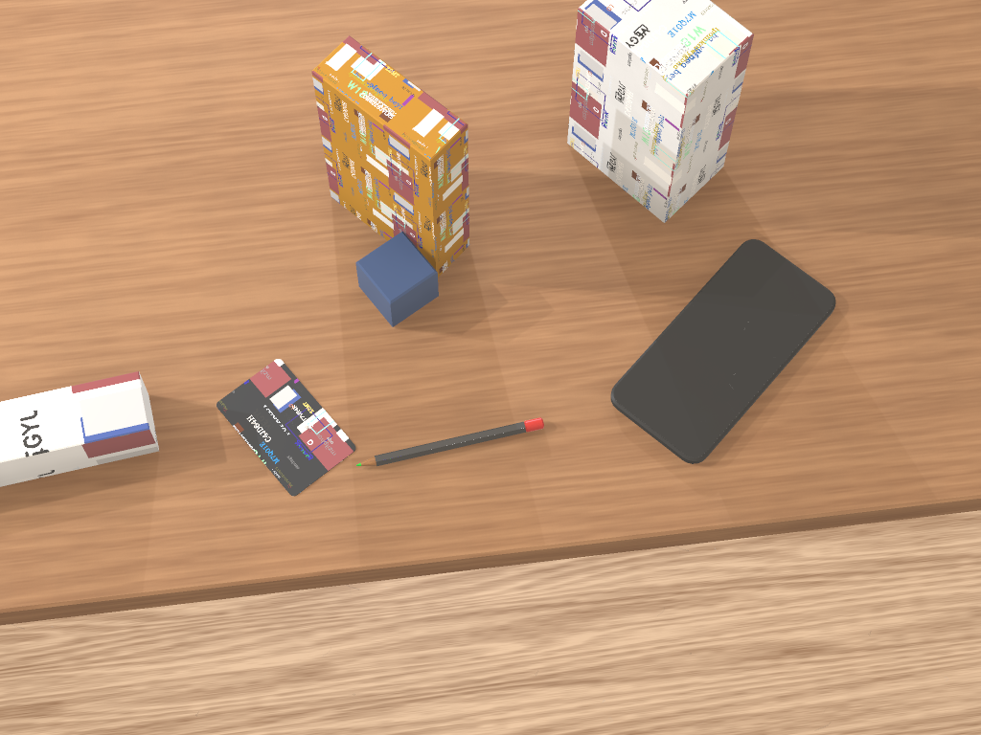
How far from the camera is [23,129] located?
1353 mm

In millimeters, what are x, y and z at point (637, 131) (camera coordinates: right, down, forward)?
(97, -156, 1254)

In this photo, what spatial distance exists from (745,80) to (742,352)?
0.22 metres

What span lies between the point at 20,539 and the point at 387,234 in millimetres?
319

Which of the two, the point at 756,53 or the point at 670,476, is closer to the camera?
the point at 670,476

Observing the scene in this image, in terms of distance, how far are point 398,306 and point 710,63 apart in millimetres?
263

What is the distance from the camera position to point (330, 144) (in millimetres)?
1254

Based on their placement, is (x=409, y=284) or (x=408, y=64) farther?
(x=408, y=64)

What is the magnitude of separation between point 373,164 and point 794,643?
0.97 metres

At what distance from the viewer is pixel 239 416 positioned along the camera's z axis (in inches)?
49.76

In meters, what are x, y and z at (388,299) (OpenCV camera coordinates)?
(-0.067, -0.045, 1.257)

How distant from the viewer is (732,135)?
4.437ft

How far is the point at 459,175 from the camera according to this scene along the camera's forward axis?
121.2 cm

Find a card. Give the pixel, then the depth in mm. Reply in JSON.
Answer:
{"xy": [285, 427], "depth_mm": 1261}

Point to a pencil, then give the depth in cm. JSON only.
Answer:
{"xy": [454, 442], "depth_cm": 125.0}

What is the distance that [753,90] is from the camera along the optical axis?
136.7 centimetres

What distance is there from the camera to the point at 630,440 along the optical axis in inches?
49.56

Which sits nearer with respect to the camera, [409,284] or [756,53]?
[409,284]

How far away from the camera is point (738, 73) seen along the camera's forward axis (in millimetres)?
1218
